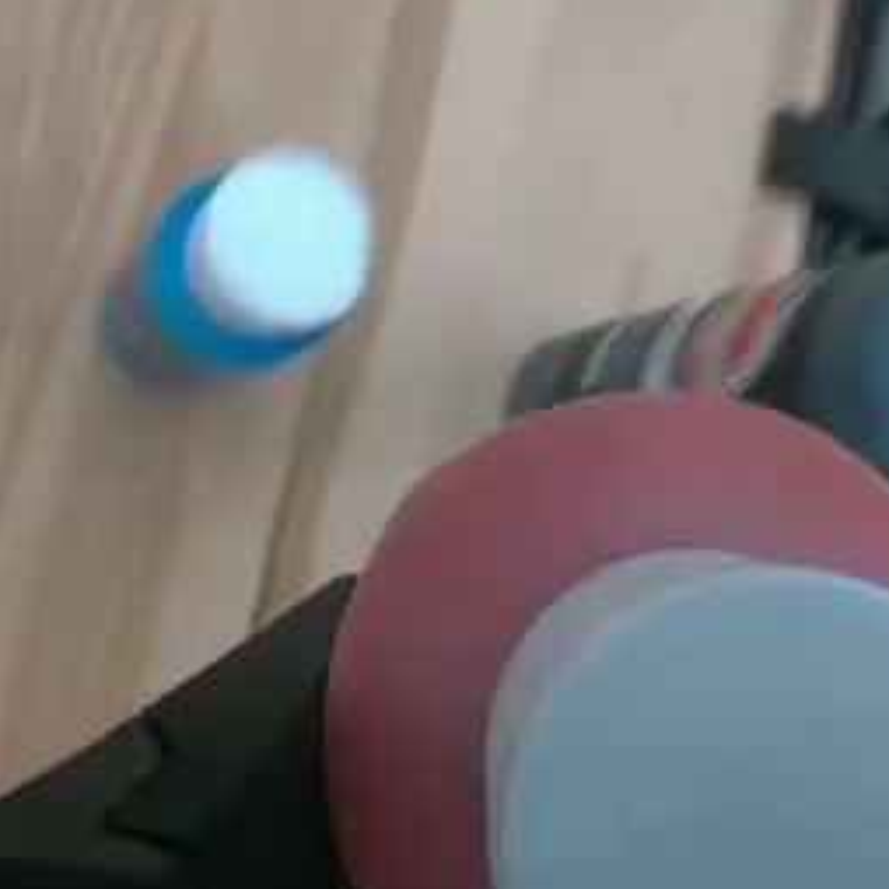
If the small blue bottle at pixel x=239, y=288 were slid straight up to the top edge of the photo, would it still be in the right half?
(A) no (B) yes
(A)
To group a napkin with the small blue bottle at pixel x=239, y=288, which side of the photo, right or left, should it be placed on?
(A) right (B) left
(B)
